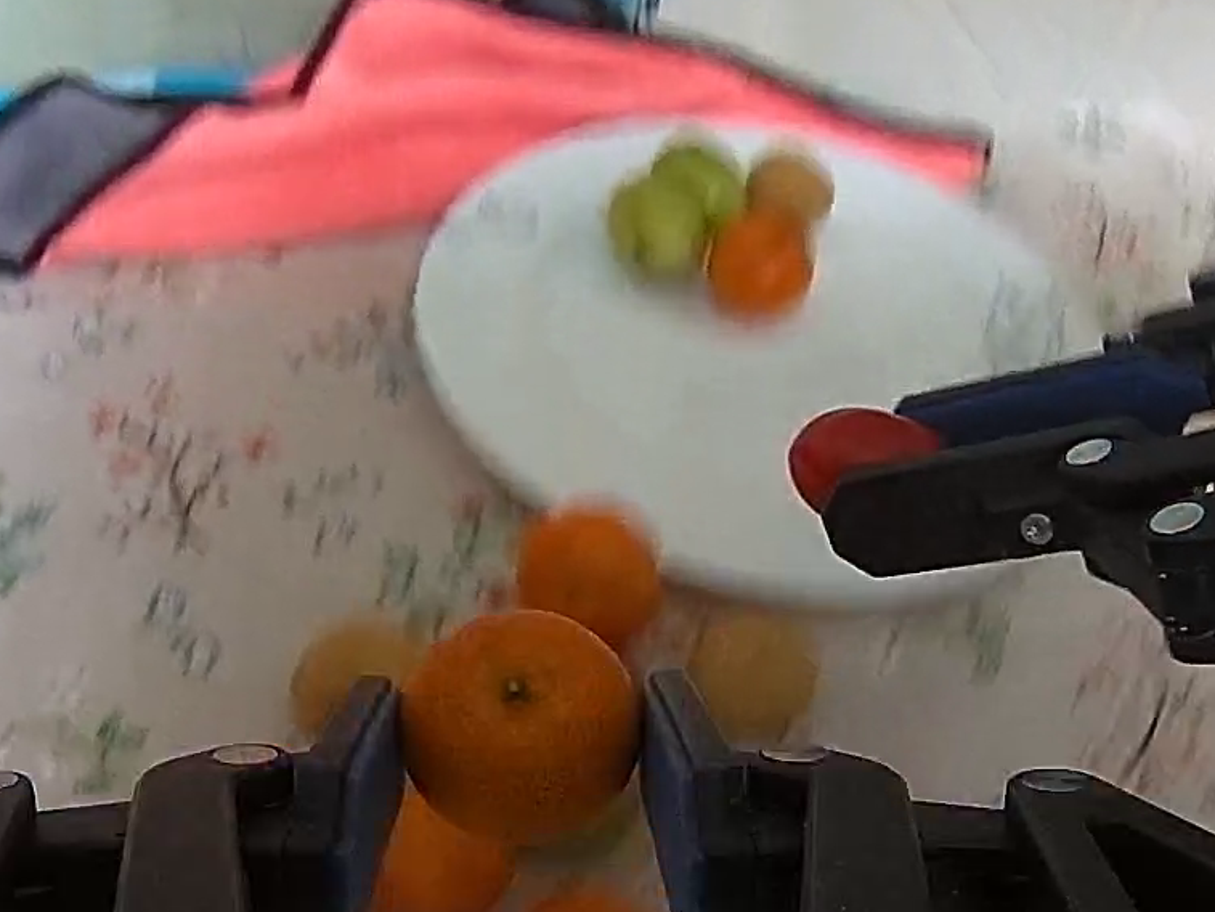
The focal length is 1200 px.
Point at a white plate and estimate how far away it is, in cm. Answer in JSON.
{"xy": [586, 381], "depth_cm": 32.8}
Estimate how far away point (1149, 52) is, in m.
1.355
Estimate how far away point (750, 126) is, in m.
0.414
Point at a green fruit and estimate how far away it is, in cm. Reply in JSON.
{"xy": [657, 228], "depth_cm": 34.8}
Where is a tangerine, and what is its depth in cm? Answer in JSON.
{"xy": [524, 721], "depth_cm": 13.8}
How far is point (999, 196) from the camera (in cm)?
42.9
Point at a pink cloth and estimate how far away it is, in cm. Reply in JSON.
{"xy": [426, 90], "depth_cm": 38.2}
